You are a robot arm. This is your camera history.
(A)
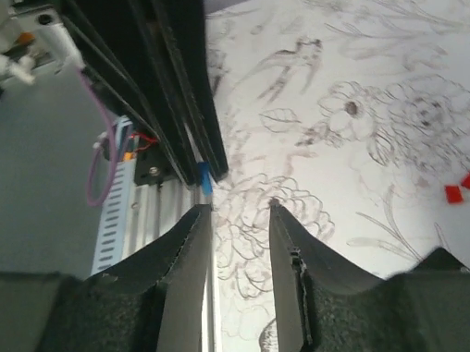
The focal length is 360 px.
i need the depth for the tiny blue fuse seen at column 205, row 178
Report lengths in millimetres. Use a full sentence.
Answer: The depth of the tiny blue fuse seen at column 205, row 178 is 138 mm.
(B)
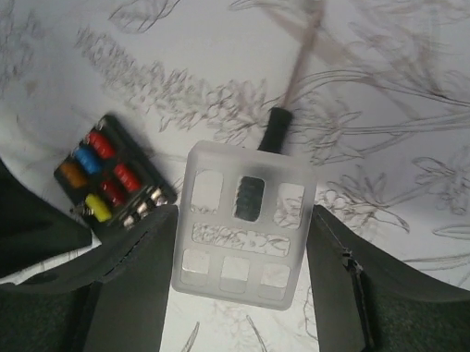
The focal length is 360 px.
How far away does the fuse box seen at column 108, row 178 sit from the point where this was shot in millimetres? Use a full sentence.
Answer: Measured from the camera, the fuse box seen at column 108, row 178 is 249 mm away.
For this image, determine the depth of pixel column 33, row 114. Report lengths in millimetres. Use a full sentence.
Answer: In camera coordinates, pixel column 33, row 114 has a depth of 300 mm.
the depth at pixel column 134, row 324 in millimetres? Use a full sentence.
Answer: In camera coordinates, pixel column 134, row 324 has a depth of 89 mm.
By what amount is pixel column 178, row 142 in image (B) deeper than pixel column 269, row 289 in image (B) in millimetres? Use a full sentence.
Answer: Taking pixel column 269, row 289 in image (B) as the reference, pixel column 178, row 142 in image (B) is farther away by 109 mm.
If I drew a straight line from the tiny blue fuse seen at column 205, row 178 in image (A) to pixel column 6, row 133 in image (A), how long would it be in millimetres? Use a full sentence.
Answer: The estimated distance from pixel column 6, row 133 in image (A) to the tiny blue fuse seen at column 205, row 178 in image (A) is 684 mm.
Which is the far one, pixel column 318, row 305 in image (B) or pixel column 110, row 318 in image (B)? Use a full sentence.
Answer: In terms of distance to the camera, between pixel column 318, row 305 in image (B) and pixel column 110, row 318 in image (B) the larger belongs to pixel column 318, row 305 in image (B).
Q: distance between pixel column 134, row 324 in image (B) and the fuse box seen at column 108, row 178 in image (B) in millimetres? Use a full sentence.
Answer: The segment joining pixel column 134, row 324 in image (B) and the fuse box seen at column 108, row 178 in image (B) has a length of 175 mm.
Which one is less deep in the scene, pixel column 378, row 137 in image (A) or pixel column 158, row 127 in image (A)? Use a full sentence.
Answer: Looking at pixel column 378, row 137 in image (A) and pixel column 158, row 127 in image (A), the camera sits closer to pixel column 158, row 127 in image (A).
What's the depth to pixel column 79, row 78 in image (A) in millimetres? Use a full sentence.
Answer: Pixel column 79, row 78 in image (A) is at a depth of 687 mm.
